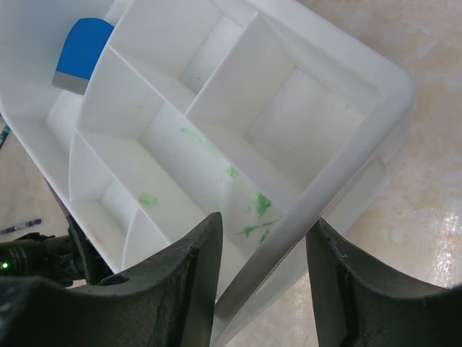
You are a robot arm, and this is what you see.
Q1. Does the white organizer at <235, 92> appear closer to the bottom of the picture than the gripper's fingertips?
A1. no

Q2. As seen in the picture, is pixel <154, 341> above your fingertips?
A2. no

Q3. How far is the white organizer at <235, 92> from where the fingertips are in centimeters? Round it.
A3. 9

